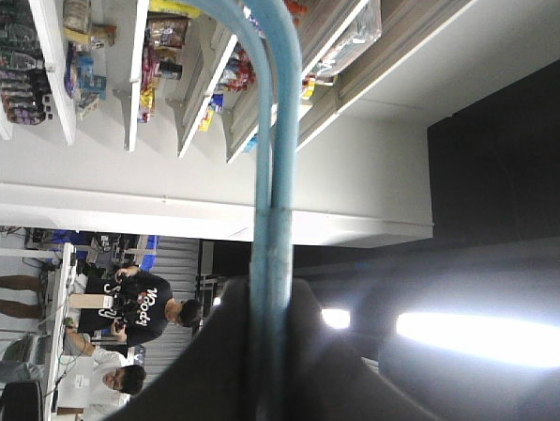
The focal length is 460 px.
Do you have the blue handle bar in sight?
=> yes
